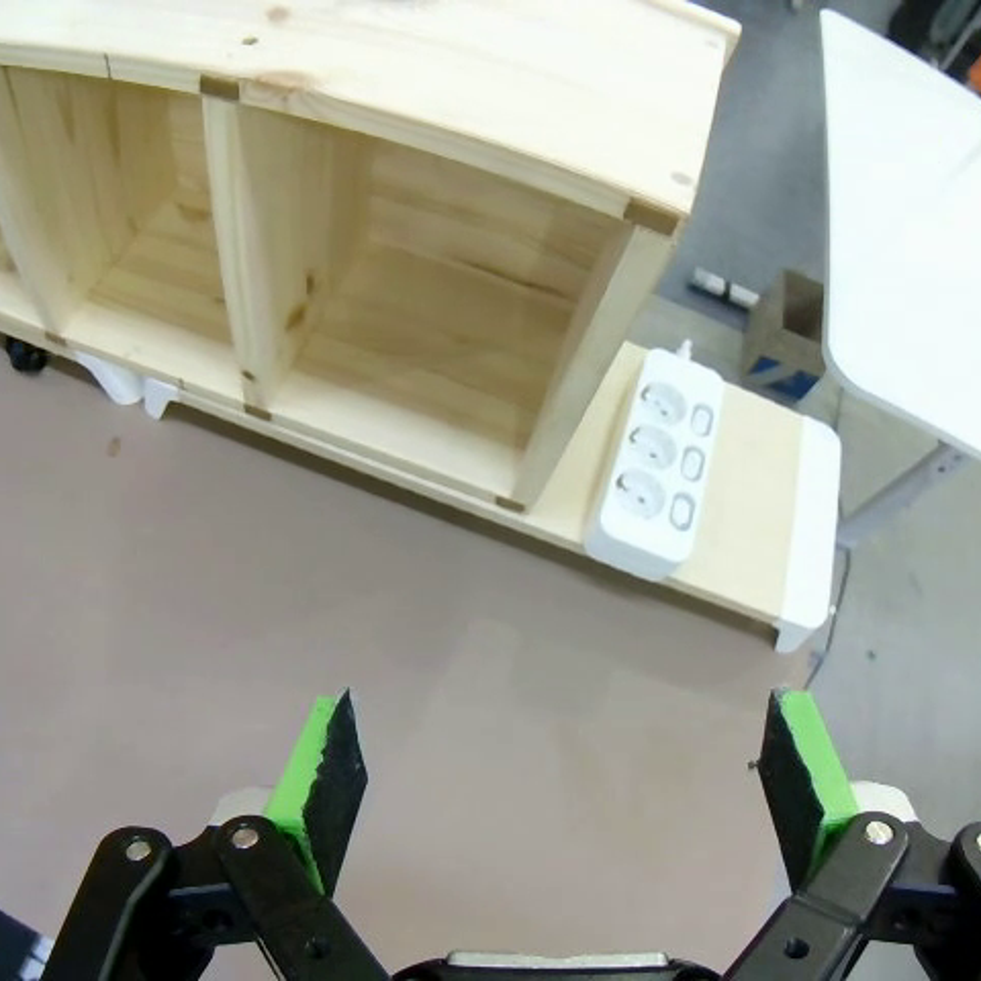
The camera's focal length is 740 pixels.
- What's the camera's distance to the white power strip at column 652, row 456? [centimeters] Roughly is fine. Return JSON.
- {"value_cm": 52}
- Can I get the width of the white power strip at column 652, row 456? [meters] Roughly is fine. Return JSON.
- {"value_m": 0.07}
